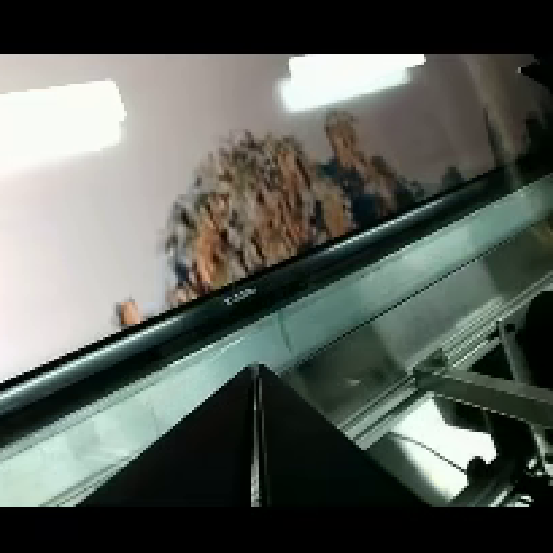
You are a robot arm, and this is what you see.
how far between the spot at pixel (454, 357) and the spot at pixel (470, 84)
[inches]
10.5 inches

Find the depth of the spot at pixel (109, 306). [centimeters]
37.1 centimeters

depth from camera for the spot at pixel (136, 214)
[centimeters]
38.6 centimeters

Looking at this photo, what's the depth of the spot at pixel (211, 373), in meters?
0.408 meters

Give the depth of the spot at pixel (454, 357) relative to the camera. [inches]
21.4 inches

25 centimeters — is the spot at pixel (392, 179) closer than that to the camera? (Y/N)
N

